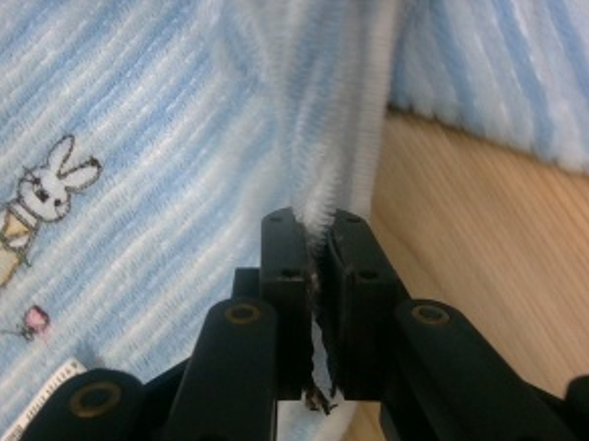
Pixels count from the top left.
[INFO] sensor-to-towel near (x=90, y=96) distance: 14.4 centimetres
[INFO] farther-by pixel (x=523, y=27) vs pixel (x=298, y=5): 3.1 centimetres
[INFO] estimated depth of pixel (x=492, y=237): 14.5 centimetres
